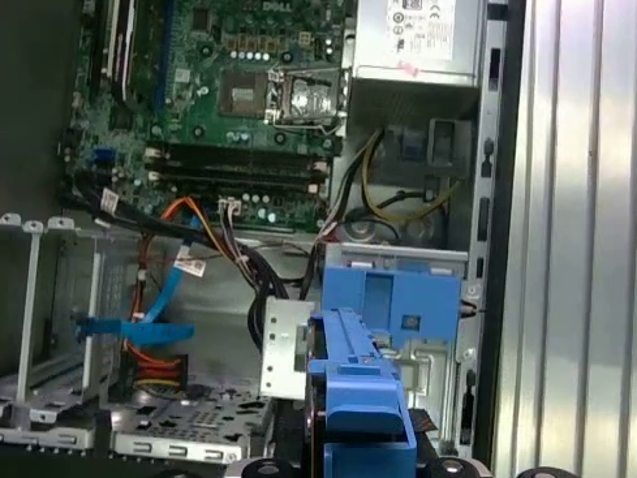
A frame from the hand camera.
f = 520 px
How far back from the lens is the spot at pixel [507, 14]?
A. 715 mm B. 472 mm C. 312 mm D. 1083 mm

C

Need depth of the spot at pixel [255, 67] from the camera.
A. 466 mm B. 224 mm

A

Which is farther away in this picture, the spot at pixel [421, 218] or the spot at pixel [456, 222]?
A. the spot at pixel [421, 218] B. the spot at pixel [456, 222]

A

